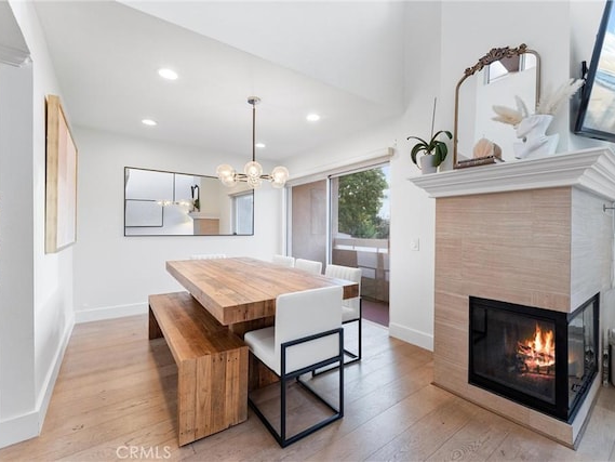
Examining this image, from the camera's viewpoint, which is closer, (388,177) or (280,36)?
(280,36)

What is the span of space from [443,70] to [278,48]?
4.64 feet

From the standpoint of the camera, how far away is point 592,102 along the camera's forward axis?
1.72 m

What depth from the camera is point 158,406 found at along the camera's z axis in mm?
1977

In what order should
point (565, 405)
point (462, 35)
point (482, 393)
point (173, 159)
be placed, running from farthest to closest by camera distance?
point (173, 159)
point (462, 35)
point (482, 393)
point (565, 405)

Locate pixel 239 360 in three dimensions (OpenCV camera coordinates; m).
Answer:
(-0.41, 0.79, 1.80)

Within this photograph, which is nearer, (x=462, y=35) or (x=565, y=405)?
(x=565, y=405)

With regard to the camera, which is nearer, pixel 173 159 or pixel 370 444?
pixel 370 444

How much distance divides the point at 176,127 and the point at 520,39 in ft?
11.3

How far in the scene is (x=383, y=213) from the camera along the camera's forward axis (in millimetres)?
3591

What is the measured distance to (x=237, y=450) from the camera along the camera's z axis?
5.21 feet

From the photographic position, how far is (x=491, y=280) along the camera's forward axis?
74.5 inches

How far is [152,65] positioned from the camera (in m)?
2.25

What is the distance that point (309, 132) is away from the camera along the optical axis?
3.76m

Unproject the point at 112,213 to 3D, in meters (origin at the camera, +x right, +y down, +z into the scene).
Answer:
(-2.50, -0.22, 3.86)

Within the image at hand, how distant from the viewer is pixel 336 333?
1.83 metres

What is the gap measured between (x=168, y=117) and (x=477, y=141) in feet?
10.1

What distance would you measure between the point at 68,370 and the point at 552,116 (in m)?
3.92

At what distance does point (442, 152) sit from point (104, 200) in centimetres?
396

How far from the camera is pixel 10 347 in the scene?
1.65 m

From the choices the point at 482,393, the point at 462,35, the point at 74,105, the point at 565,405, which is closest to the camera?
the point at 565,405

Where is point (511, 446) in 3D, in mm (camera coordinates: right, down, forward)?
(1127, 1184, 1594)

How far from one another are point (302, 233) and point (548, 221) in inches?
144
